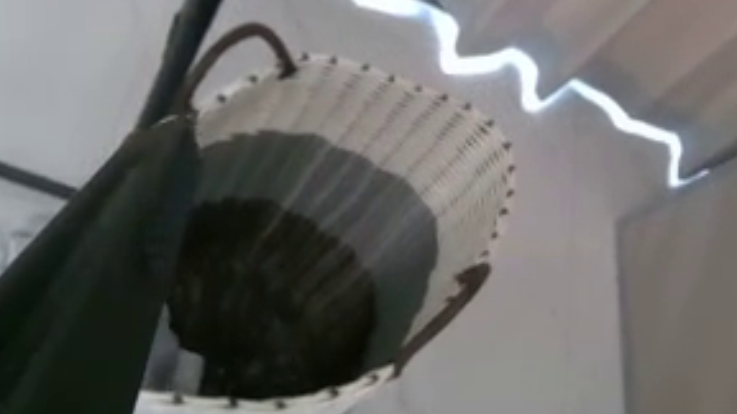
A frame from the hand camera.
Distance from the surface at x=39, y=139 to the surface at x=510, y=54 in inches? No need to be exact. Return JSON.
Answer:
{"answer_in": 34}
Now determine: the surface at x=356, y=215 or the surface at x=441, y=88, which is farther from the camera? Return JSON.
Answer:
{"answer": "surface at x=441, y=88"}
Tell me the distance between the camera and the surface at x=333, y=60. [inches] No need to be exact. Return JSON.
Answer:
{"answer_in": 34}
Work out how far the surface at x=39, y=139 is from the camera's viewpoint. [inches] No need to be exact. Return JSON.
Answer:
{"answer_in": 46}
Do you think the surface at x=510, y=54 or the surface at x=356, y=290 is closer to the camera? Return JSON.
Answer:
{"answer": "surface at x=356, y=290"}
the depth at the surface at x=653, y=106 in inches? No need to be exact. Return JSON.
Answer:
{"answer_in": 65}
